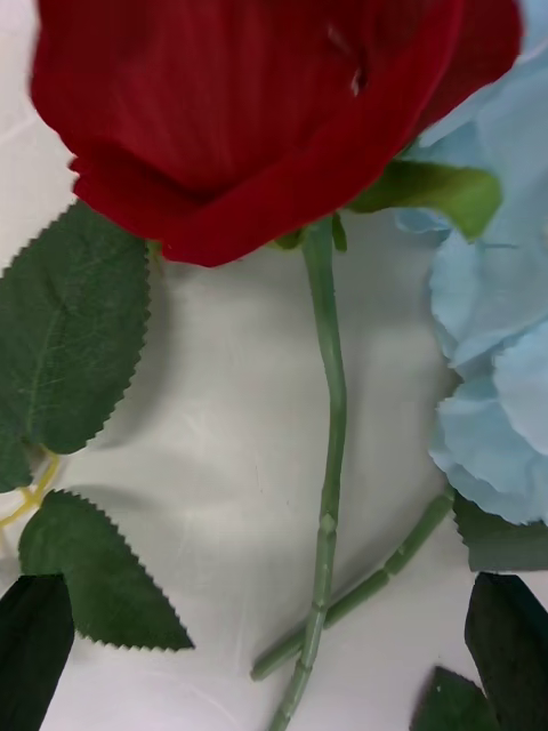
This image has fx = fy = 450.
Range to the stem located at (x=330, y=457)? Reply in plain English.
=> Around 13.7cm.
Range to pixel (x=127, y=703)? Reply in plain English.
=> Around 16.4cm.
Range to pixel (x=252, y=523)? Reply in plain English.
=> Around 14.4cm.
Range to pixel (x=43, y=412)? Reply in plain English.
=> Around 12.0cm.
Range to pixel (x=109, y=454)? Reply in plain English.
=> Around 13.5cm.
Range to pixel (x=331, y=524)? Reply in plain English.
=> Around 14.5cm.
